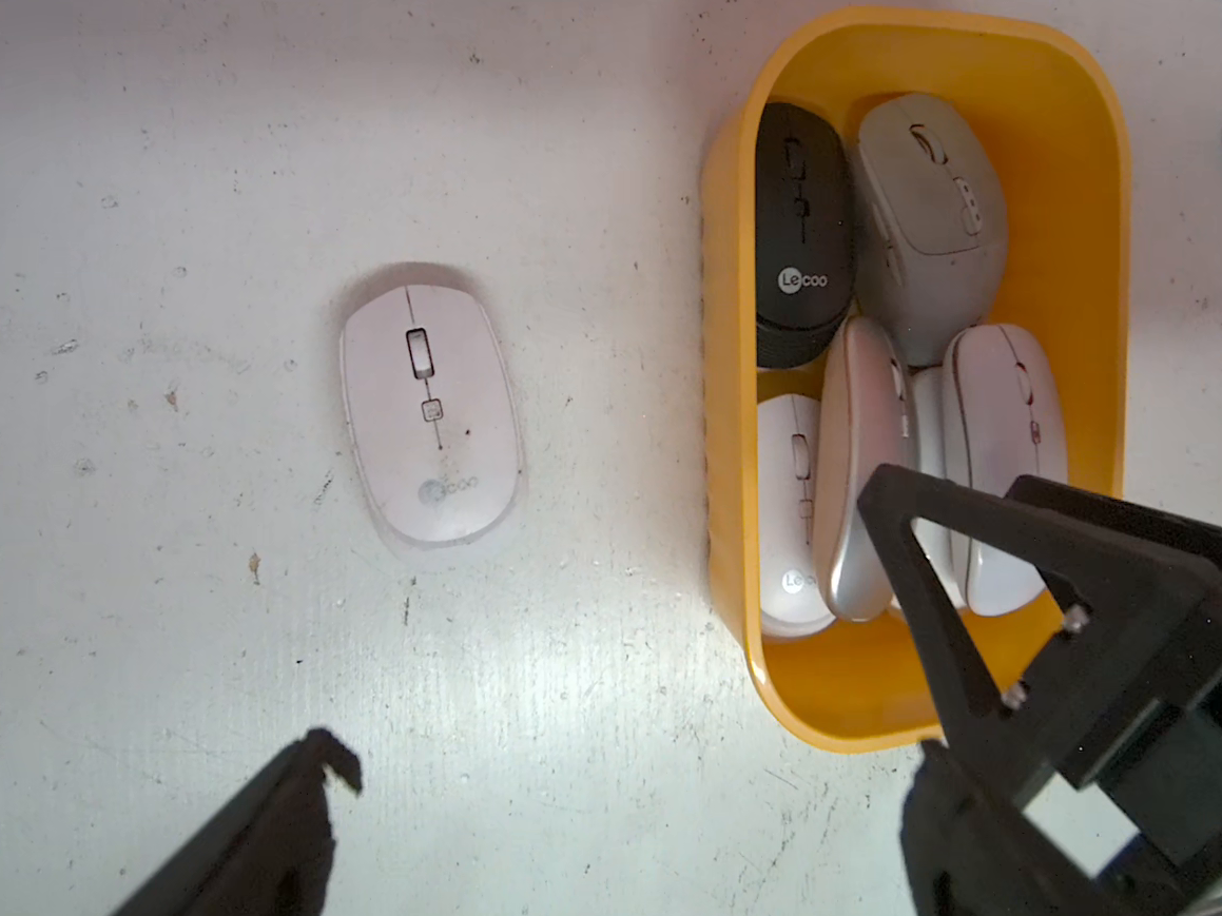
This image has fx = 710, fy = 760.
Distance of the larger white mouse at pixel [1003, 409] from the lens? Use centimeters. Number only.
28.3
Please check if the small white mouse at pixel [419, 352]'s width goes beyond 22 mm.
yes
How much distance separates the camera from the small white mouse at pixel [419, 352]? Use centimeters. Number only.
24.9
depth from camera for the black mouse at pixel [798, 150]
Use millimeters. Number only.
280
